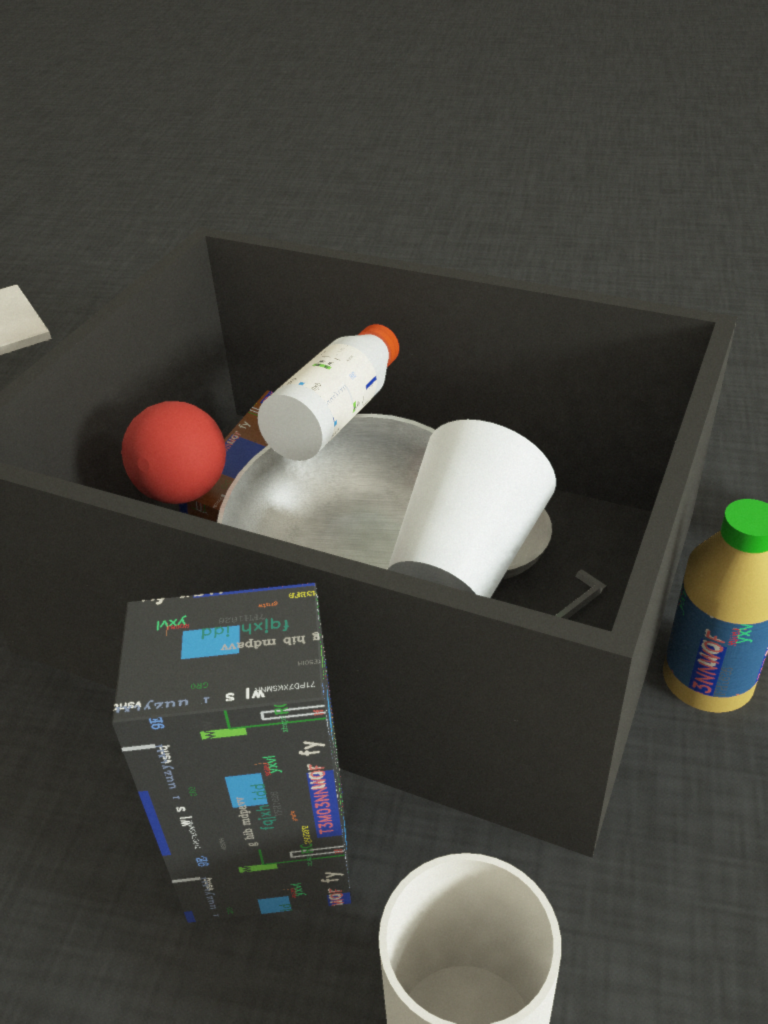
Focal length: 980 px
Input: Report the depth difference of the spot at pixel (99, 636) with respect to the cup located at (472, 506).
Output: 94 millimetres, approximately.
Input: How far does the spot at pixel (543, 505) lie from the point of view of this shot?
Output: I'd say 541 millimetres.
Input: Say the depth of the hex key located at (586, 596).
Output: Looks like 666 millimetres.
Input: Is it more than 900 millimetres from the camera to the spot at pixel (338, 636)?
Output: no
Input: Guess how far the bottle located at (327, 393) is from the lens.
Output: Estimated at 596 millimetres.
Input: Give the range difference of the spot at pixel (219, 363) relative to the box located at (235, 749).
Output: The gap is 384 millimetres.
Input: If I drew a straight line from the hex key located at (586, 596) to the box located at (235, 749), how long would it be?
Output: I get 321 millimetres.
